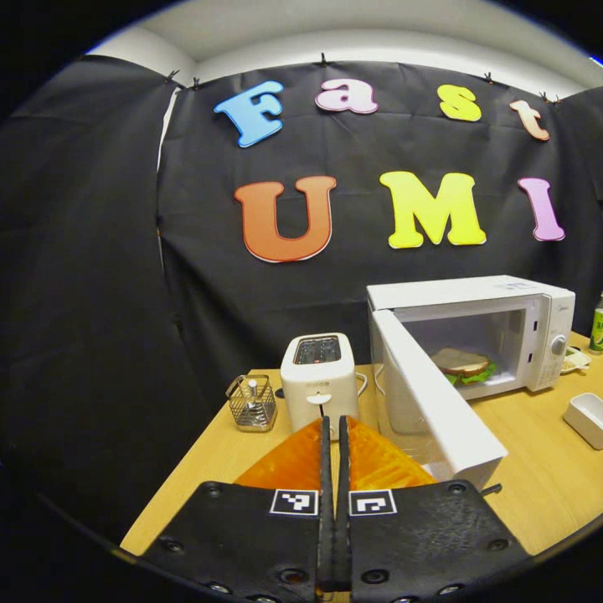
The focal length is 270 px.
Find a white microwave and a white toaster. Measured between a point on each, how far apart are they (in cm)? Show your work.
White microwave: pixel (479, 301), depth ≈ 39.7 cm
White toaster: pixel (316, 380), depth ≈ 37.4 cm
Difference across the image ≈ 29.3 cm
Depth difference = 39.7 - 37.4 = 2.3 cm
Straight-line distance = √(difference across the image² + depth difference²) = √(29.3² + 2.3²) = 29.4 cm
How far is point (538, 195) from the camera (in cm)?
74.9
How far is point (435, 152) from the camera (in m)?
0.755
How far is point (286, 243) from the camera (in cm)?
75.3
